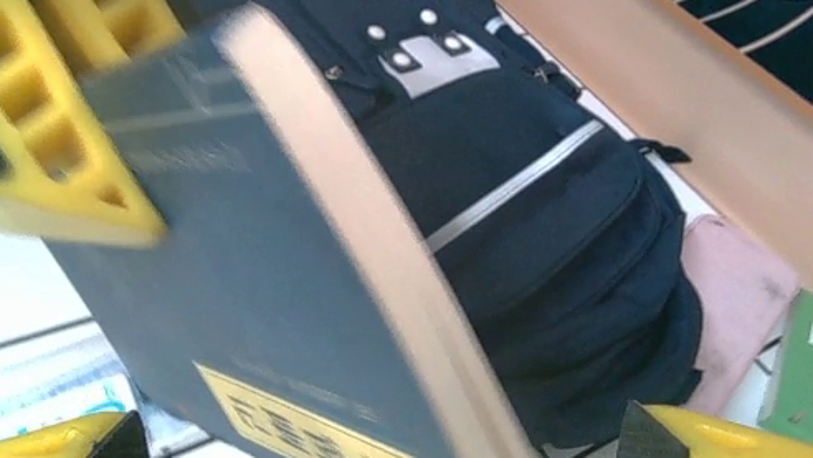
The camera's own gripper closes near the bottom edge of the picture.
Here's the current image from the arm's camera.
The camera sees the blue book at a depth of 13 cm.
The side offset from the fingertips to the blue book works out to 2 cm left.
